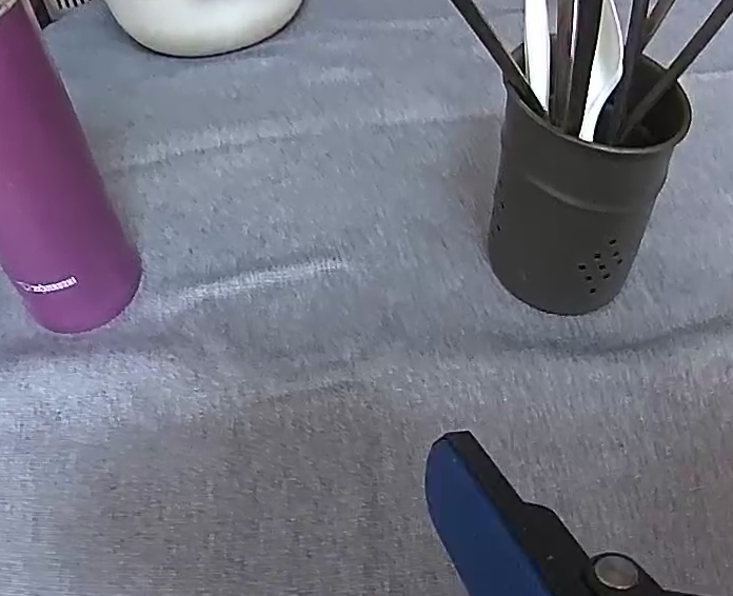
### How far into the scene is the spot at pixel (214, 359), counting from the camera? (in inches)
11.2

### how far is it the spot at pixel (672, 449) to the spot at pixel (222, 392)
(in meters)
0.202

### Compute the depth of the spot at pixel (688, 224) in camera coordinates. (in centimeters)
33.7

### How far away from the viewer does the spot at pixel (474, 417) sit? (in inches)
10.6

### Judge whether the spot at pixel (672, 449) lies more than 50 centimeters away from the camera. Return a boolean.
false

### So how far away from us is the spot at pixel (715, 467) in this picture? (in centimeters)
25.2

